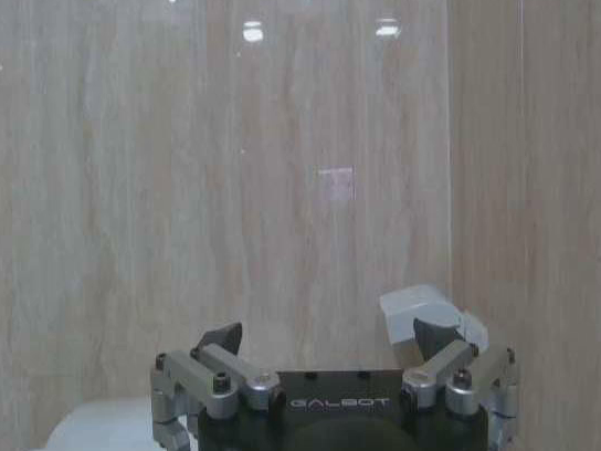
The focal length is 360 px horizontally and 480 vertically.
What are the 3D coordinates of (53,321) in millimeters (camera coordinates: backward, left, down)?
(-699, 472, 137)

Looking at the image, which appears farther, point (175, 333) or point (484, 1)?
point (175, 333)

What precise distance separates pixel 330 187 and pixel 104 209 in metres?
0.44

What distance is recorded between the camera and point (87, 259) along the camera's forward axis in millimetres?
702

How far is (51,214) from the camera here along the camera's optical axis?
709 millimetres

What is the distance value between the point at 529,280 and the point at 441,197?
266mm

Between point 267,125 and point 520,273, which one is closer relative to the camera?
point 520,273

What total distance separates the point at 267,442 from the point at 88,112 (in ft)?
2.47

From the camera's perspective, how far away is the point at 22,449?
68.7 cm

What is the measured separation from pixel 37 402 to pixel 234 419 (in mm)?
768

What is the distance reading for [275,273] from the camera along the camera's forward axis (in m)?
0.69

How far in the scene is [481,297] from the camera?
0.54 meters

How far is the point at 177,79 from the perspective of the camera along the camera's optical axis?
2.309 feet

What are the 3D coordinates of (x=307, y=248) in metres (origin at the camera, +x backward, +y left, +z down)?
(-0.682, -0.014, 0.032)

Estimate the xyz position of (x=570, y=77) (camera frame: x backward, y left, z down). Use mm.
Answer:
(-335, -264, -108)

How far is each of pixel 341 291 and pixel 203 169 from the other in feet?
1.04

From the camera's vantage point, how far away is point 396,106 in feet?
2.21

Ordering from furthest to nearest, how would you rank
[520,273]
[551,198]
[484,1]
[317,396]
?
[484,1] → [520,273] → [551,198] → [317,396]

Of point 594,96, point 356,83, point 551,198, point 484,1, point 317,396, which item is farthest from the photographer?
point 356,83

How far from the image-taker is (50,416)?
0.69 meters

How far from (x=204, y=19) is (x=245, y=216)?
299 mm

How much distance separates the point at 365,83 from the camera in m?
0.68

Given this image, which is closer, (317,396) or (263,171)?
(317,396)
